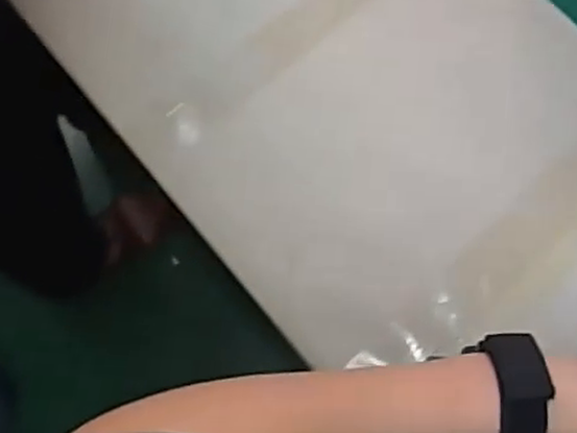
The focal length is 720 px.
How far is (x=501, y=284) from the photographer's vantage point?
0.524 meters

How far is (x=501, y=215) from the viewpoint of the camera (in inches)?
20.87

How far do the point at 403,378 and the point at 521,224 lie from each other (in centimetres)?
25.2

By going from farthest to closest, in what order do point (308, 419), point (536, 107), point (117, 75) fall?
point (117, 75) > point (536, 107) > point (308, 419)

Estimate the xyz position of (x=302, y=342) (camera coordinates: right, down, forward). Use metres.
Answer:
(0.014, 0.091, 0.555)

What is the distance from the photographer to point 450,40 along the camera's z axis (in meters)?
0.555

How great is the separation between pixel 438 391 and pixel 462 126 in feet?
0.946

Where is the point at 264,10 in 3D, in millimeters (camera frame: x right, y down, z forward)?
(-18, -169, 590)

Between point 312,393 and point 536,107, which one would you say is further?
point 536,107

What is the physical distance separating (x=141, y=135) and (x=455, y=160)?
24.6 cm

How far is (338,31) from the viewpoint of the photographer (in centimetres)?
57.8

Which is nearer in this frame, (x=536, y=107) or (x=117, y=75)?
(x=536, y=107)

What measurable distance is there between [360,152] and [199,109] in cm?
13.1

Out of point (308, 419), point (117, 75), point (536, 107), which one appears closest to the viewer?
point (308, 419)

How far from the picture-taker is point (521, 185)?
52.6 centimetres

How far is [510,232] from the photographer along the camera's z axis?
0.526 meters

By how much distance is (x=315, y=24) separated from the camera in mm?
581

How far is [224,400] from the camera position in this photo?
0.312 metres

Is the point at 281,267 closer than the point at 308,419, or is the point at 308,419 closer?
the point at 308,419

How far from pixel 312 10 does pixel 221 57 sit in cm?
8.2

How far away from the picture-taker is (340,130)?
0.573 m

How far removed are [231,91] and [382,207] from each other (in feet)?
0.498

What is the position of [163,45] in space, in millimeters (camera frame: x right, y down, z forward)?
(-97, -139, 593)
